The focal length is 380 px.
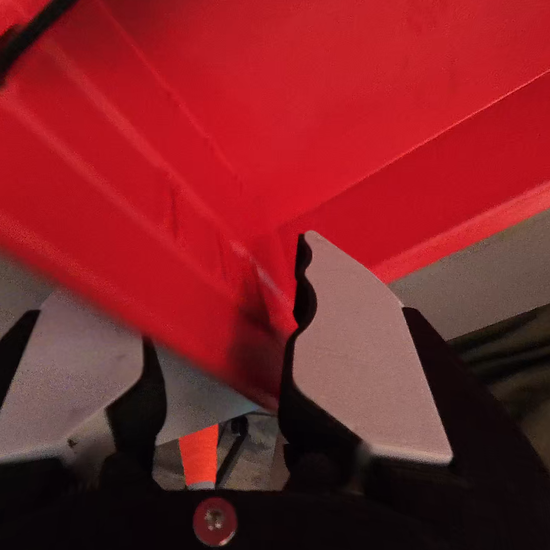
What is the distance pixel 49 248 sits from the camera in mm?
57

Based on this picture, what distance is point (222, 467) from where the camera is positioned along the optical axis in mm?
2000

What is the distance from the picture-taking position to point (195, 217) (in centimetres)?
11.3

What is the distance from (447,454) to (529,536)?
0.013 metres

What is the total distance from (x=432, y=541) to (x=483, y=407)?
0.030 m

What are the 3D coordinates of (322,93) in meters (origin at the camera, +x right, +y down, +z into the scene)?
(0.017, -0.073, 0.152)

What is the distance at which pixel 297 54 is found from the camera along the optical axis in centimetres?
13.8

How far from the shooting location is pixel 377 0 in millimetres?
132

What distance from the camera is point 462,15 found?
0.144m

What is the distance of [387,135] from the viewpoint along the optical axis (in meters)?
0.175

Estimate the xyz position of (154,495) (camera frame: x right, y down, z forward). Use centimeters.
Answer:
(-1.7, 3.1, 5.2)

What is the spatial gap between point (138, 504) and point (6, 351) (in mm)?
47

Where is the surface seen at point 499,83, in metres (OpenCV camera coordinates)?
(0.093, -0.081, 0.170)

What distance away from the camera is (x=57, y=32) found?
0.265 ft

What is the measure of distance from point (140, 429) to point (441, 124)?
0.578 ft

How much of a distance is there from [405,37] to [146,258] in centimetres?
13.1

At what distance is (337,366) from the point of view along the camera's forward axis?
80 mm
